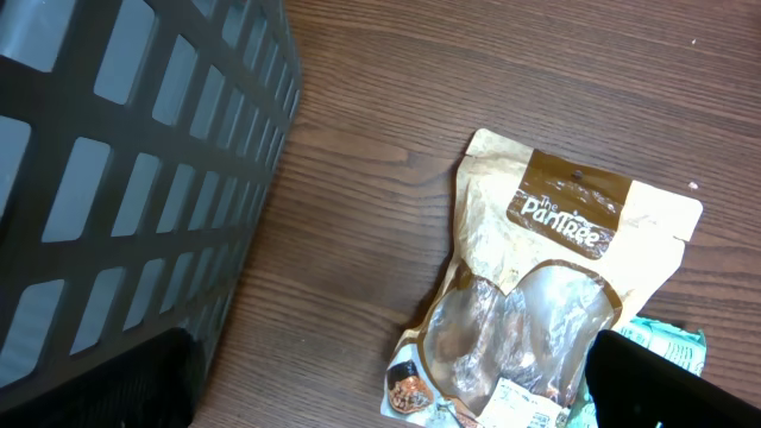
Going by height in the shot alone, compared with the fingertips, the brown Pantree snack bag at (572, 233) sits higher.
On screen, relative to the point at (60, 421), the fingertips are higher.
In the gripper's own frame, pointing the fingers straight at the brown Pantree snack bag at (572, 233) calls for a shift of 13.0 cm right and 5.4 cm down.
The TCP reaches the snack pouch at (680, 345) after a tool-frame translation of 20.6 cm right, 12.4 cm down and 12.6 cm forward.
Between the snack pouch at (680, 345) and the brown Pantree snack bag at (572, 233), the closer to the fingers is the brown Pantree snack bag.
